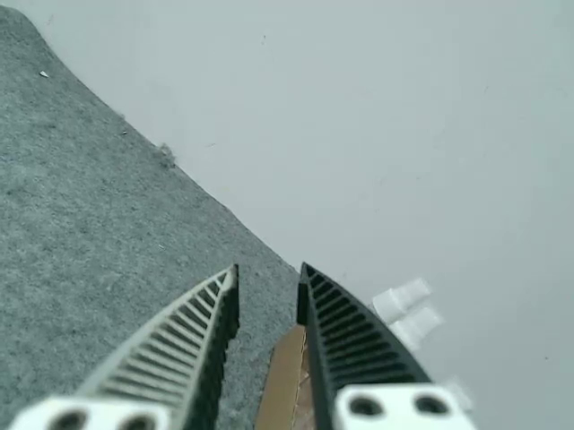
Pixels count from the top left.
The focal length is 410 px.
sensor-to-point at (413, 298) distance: 277 mm.
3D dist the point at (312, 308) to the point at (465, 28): 376 mm.
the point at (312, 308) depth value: 110 mm.
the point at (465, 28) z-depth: 384 mm.
